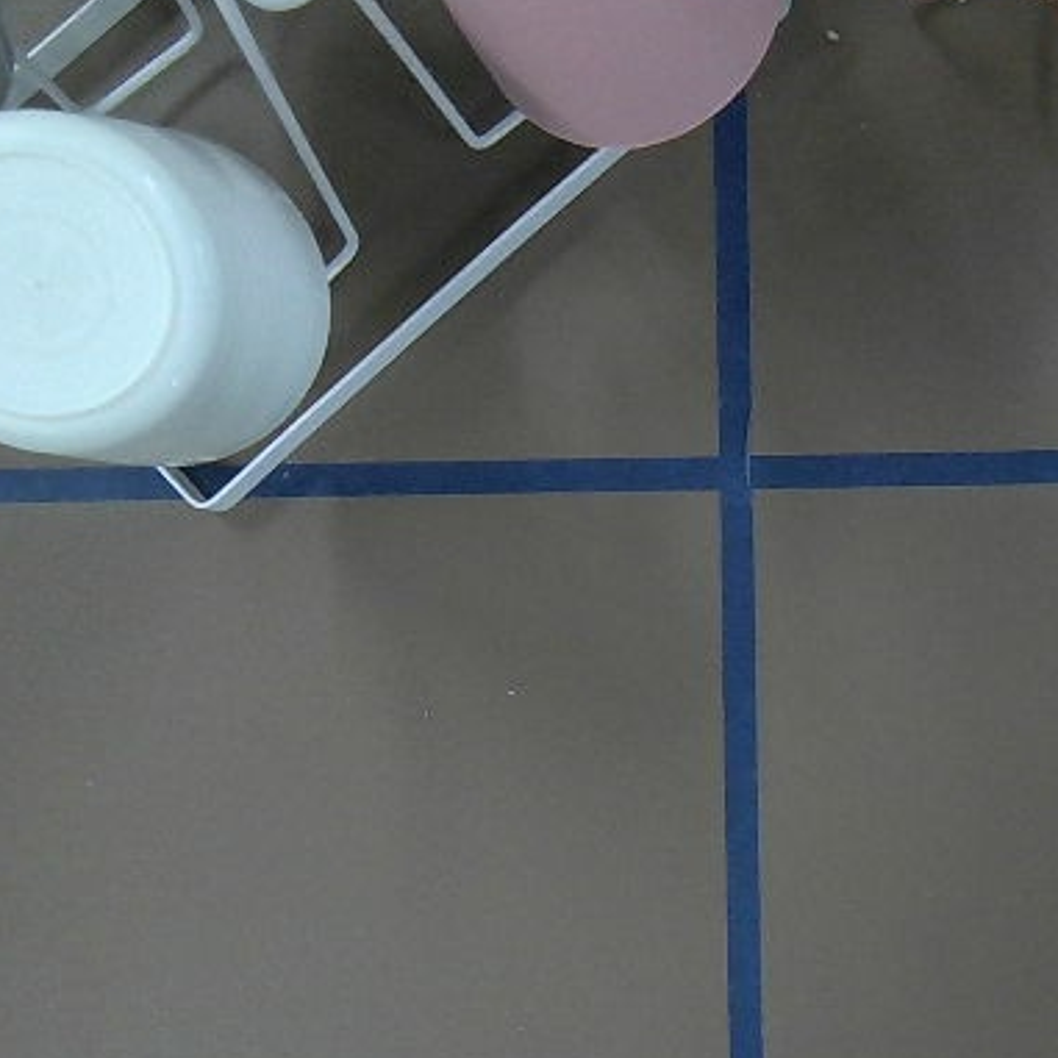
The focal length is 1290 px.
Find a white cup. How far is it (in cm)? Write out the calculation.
Location: (101, 290)
Edges: (75, 457), (122, 124)
Span in the image = sqrt((122 - 75)^2 + (457 - 124)^2) = 336 px
Actual span: about 5.7 cm
Distance from the camera = focal length * actual span / span in the image = 1290 * 5.7 / 336 = 21.9 cm
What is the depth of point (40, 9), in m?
0.371
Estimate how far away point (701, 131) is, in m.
0.375
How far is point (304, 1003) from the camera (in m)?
0.380
